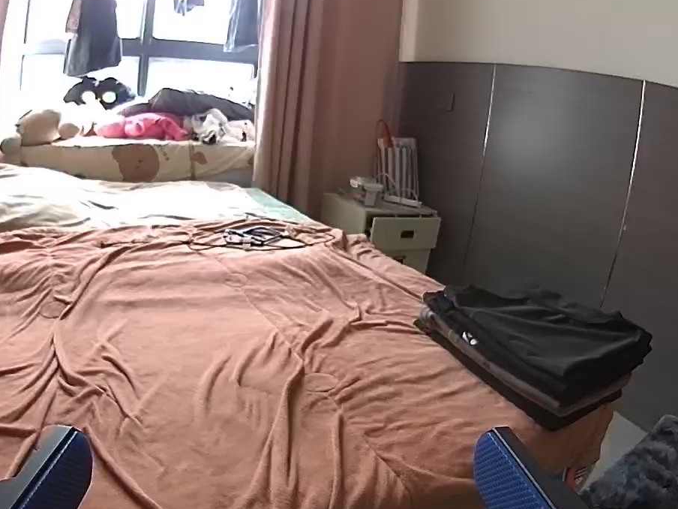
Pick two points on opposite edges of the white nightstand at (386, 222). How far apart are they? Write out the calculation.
True size ≈ 54.9 cm
Opposite edges: (324, 194), (434, 244)
Size in the image = √((434 − 324)² + (244 − 194)²) = 121 px
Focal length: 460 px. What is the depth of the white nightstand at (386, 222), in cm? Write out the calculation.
Depth = focal length × true size ÷ size in the image = 460 × 54.9 ÷ 121 = 208.7 cm
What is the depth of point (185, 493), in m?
0.41
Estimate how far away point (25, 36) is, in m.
1.69
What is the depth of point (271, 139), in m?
1.93
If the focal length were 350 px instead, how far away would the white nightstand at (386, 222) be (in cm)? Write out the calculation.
Depth = focal length × true size ÷ size in the image = 350 × 54.9 ÷ 121 = 158.8 cm
